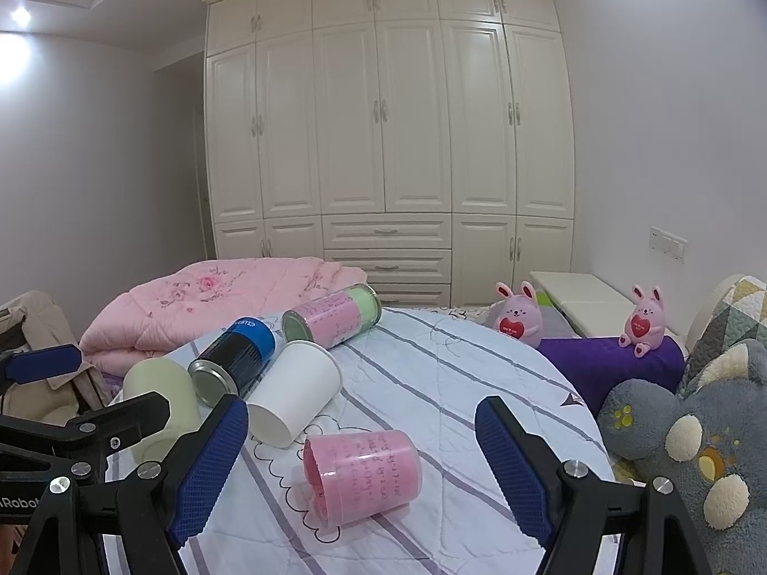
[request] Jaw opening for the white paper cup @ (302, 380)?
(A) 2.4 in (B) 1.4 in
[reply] A
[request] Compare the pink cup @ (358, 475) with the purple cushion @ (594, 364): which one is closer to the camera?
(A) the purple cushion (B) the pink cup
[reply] B
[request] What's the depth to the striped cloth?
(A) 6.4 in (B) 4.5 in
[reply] A
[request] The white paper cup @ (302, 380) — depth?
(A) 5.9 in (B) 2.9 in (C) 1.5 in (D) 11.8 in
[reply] D
